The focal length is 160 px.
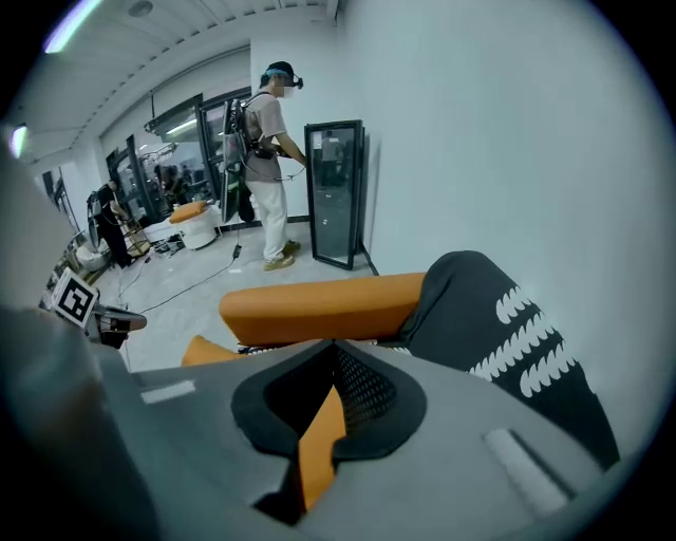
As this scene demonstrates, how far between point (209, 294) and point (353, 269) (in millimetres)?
1204

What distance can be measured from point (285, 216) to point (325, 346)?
125.5 centimetres

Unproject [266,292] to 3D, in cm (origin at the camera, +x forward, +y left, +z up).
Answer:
(37.0, 17.4, -6.3)

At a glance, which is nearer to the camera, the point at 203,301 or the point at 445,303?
the point at 445,303

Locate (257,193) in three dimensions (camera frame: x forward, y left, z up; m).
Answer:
(1.034, 0.587, 0.531)

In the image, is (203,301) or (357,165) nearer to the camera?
(357,165)

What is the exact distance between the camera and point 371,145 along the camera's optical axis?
893mm

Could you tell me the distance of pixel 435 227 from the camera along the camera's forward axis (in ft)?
1.535

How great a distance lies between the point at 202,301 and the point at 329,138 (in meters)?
1.475

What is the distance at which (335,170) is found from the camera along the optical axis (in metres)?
0.914

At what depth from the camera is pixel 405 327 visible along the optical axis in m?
0.410

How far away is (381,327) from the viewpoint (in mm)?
415

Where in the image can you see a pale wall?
(507, 126)

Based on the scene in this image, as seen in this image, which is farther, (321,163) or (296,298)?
(321,163)

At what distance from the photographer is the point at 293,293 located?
36.8 cm

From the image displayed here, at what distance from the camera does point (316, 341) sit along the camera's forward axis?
98 mm

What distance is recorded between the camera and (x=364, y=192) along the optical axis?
111.5 centimetres

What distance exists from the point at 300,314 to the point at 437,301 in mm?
322
